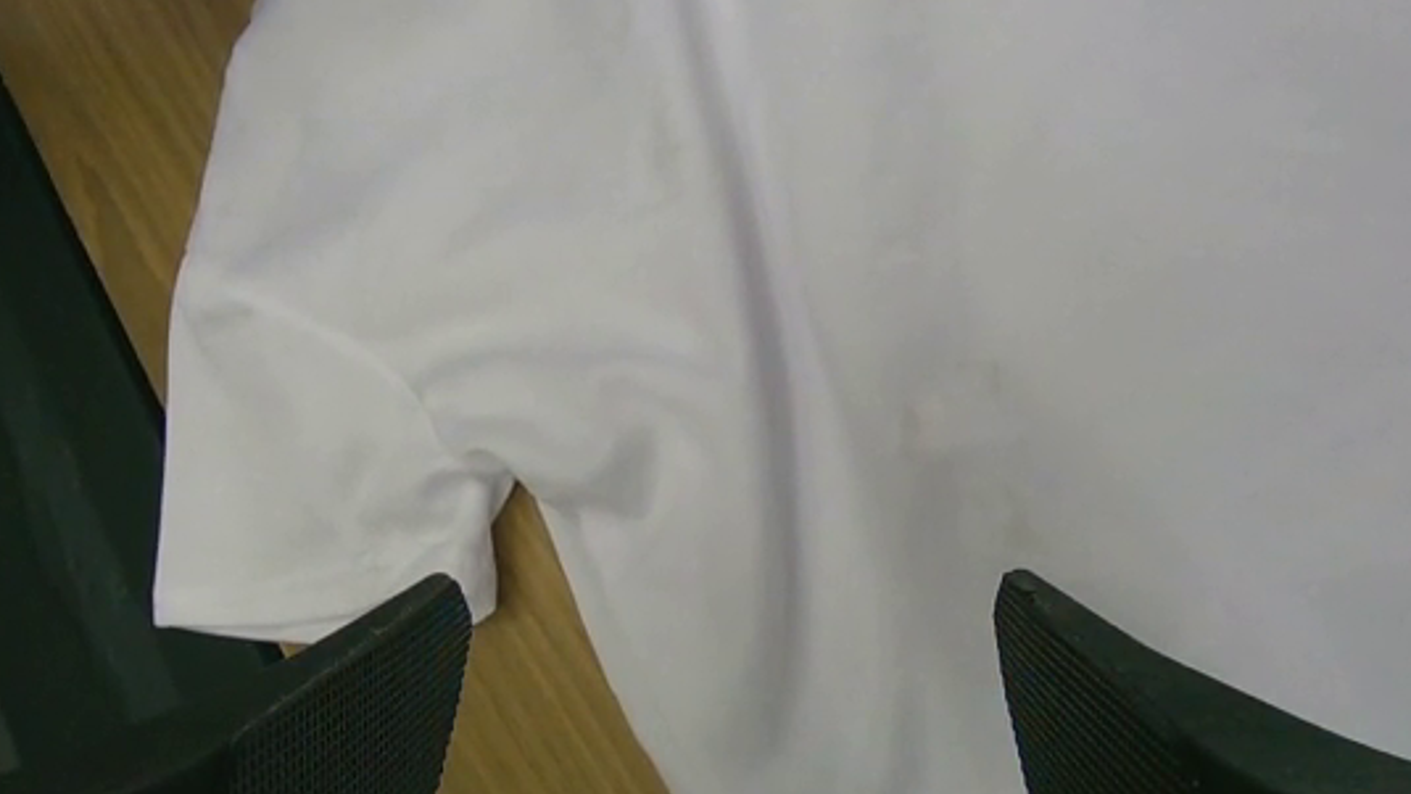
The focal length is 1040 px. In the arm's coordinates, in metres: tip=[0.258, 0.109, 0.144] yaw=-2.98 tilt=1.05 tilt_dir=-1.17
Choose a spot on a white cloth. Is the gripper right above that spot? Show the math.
White cloth: pixel (892, 212)
Where the gripper would land: (935, 596)
Gap right in the image ~ -0.008 m
Gap up in the image ~ 0.106 m
Image right, in the arm's axes = (cos(yaw), sin(yaw)) = (cos(-2.98), sin(-2.98)) = (-0.987, -0.161)
Image up, in the arm's axes = (-sin(yaw), cos(yaw)) = (0.161, -0.987)
Move = gap right * image right + gap up * image up = -0.008 * (-0.987, -0.161) + 0.106 * (0.161, -0.987) = (0.025, -0.103) m
Goal = tip + move = (0.258, 0.109) + (0.025, -0.103) = (0.283, 0.006) m
Distance to move = sqrt(0.025**2 + (-0.103)**2) = 0.106 m
Lined up (within 0.02 m)? 0.106 >= 0.02, so no
